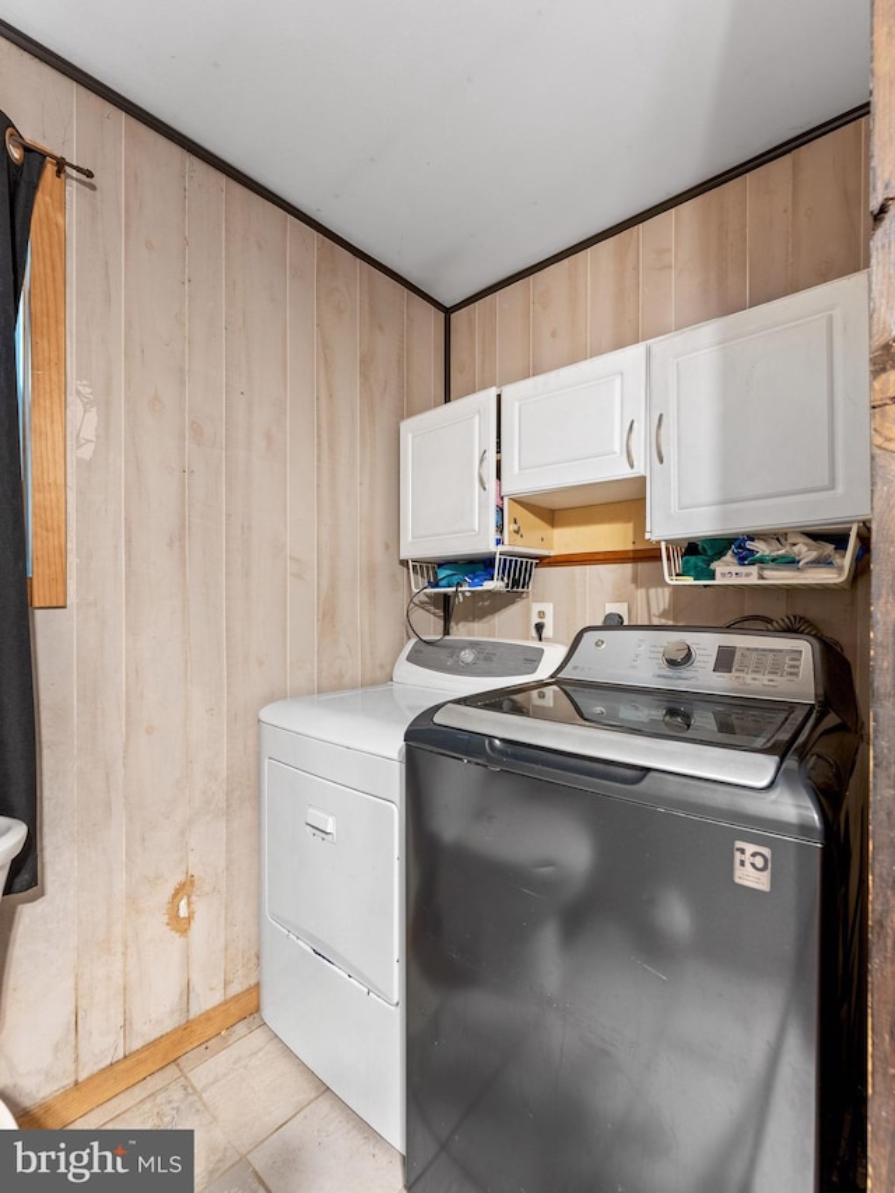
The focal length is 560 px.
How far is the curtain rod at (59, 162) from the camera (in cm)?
122.3
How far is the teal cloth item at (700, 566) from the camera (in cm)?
150.4
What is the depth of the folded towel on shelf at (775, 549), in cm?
133.0
